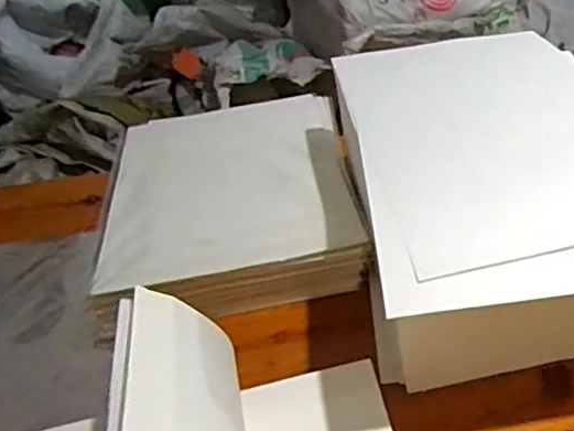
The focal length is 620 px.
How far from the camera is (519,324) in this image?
54.6 centimetres

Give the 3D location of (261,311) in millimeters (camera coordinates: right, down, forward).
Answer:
(-23, 100, 671)

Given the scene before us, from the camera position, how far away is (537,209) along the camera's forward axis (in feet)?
1.56

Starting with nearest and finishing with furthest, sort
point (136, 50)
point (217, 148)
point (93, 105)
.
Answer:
point (217, 148), point (93, 105), point (136, 50)

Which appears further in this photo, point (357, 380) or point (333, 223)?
point (333, 223)

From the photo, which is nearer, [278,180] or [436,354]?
[436,354]

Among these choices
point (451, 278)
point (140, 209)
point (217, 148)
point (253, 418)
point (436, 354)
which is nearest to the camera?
point (451, 278)

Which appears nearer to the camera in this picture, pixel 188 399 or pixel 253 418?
pixel 188 399

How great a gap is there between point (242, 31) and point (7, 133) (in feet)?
2.38

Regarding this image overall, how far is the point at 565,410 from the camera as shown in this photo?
511 millimetres

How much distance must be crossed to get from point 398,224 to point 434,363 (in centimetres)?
15.6

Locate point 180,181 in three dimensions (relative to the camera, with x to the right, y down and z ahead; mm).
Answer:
(-122, -41, 782)

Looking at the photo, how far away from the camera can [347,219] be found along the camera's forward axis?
66.7 cm

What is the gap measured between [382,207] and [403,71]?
0.27m

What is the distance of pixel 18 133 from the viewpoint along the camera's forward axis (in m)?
1.79

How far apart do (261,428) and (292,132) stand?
43.8cm

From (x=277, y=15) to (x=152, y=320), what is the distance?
2.15m

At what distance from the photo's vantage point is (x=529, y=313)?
0.55m

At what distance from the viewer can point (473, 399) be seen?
54.1 centimetres

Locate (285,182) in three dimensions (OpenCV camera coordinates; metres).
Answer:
(0.002, -0.039, 0.754)

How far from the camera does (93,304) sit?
0.64m

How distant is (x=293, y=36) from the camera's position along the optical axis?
219.4 cm

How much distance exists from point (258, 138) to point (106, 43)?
146.2 centimetres
